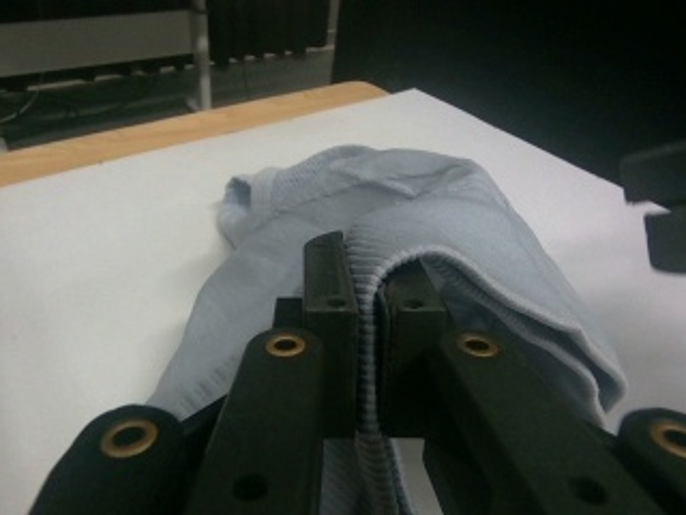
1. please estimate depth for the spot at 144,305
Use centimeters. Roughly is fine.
Roughly 28cm
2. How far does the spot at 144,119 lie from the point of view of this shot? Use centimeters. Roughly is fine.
Roughly 178cm
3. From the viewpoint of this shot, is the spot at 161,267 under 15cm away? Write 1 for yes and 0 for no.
0
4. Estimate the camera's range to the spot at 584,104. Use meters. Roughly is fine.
Roughly 0.84m
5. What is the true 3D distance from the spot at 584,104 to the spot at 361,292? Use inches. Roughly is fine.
Roughly 35in
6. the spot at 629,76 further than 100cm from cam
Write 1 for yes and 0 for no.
0
